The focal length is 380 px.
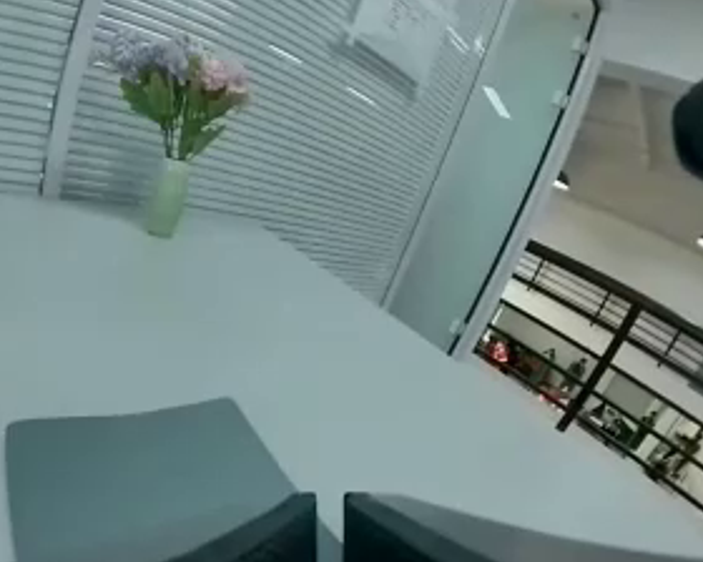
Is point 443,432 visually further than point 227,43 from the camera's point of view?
No

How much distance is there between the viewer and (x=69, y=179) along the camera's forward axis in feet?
1.880

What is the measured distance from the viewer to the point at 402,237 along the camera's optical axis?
4.295ft

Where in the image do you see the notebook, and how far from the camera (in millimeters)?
(144,475), 178 millimeters

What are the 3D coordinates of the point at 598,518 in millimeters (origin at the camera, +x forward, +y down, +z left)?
(292, 223, -243)

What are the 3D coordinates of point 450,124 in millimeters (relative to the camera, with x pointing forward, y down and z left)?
(1209, -525, -334)

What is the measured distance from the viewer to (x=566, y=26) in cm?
157.4

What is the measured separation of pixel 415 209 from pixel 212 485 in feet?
3.926

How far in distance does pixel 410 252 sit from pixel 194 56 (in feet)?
3.398

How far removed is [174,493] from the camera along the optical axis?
6.91 inches

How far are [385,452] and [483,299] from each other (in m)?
1.952

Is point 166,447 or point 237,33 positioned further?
point 237,33

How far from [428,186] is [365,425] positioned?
1.097 meters

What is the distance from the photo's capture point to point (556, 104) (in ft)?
5.868

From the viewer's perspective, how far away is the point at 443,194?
1437 millimetres

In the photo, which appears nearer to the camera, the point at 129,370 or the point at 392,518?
the point at 392,518

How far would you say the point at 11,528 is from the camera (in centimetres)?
11.1

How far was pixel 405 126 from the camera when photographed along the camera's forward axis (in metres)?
1.082
